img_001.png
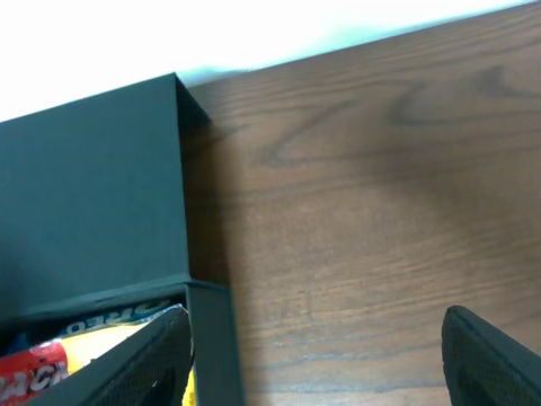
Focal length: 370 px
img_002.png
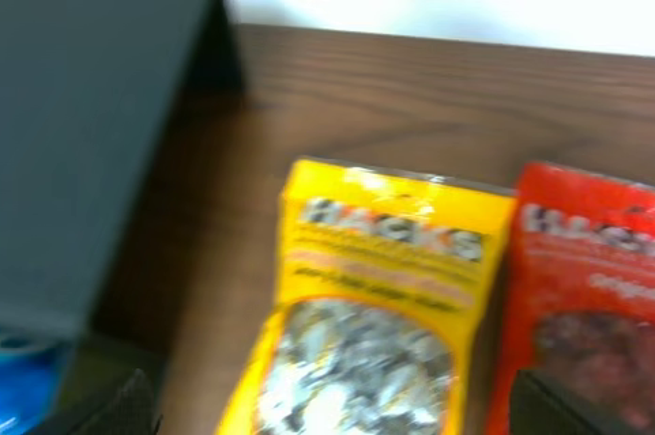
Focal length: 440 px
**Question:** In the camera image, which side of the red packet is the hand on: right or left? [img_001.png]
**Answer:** right

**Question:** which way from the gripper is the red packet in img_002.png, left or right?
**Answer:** right

